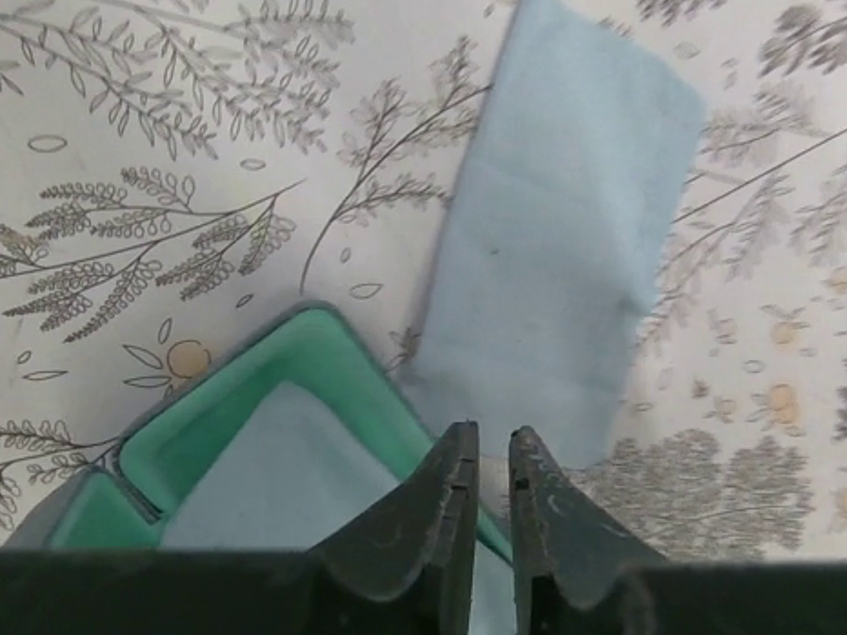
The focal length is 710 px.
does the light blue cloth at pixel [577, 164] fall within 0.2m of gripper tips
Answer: yes
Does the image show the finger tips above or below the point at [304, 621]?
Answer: above
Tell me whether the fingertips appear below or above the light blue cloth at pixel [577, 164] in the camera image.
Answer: below
